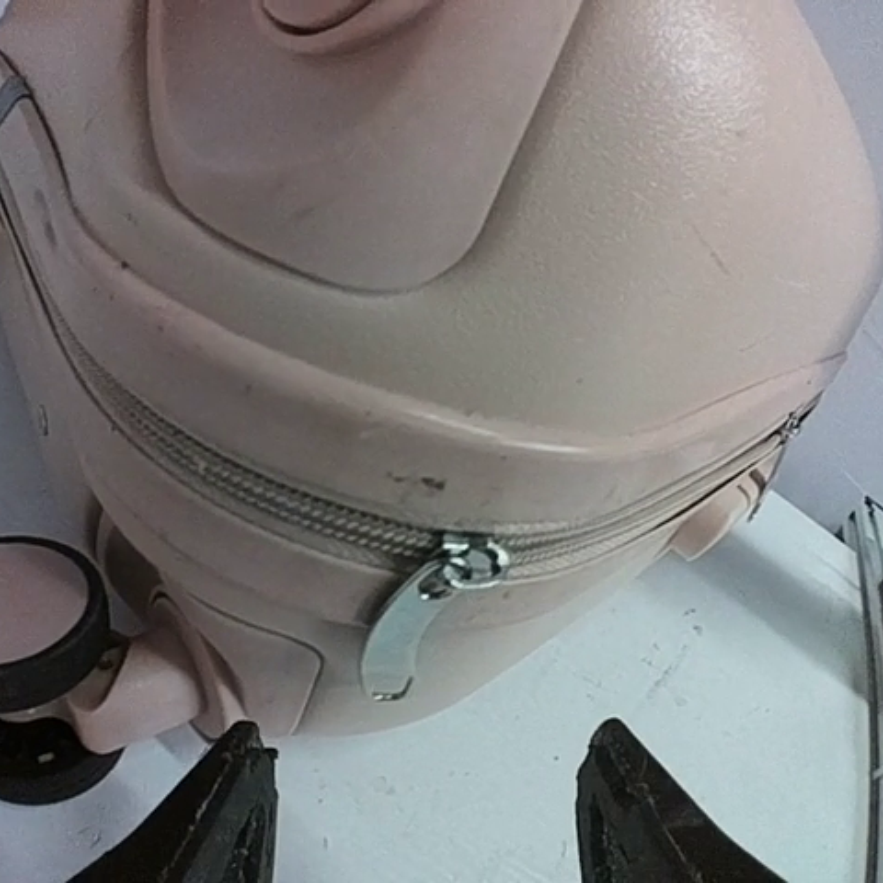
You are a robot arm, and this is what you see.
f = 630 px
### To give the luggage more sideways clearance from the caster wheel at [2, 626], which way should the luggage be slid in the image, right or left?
right

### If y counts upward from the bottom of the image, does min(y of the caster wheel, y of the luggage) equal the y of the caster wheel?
yes

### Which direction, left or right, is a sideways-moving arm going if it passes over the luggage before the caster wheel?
left

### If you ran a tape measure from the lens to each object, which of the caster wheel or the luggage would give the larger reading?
the caster wheel

